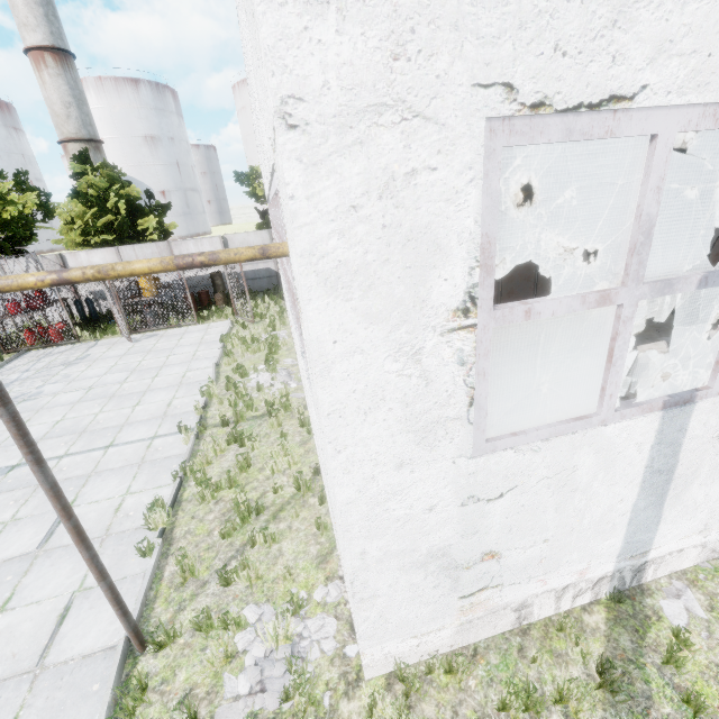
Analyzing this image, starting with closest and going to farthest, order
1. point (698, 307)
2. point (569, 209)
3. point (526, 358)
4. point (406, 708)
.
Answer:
point (406, 708) → point (526, 358) → point (698, 307) → point (569, 209)

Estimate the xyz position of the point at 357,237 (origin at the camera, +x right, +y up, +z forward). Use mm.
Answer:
(-10, 739, 2180)

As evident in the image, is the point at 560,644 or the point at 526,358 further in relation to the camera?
the point at 526,358

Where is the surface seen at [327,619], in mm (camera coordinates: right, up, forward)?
(-407, -3306, 4570)

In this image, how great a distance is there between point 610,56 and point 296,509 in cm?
640

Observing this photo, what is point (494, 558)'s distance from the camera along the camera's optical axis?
3.70m

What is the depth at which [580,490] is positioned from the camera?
361 cm

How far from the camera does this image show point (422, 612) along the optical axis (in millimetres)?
3756

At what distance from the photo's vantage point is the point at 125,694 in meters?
3.88

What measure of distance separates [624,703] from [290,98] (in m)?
5.75

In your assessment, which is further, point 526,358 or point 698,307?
point 698,307

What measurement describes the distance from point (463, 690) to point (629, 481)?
2.82m

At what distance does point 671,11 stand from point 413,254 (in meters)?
2.04

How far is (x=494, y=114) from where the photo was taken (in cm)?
210

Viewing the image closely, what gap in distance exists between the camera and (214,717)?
12.5ft

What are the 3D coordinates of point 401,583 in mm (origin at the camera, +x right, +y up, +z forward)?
(410, -2181, 3498)

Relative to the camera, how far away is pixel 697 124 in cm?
246

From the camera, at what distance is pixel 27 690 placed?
420 centimetres

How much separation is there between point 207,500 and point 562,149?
25064 mm

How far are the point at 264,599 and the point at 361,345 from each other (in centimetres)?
437

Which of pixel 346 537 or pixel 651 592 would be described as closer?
pixel 346 537

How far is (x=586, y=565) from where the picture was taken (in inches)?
164

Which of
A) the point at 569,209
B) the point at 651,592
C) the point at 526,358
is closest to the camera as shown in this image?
the point at 651,592
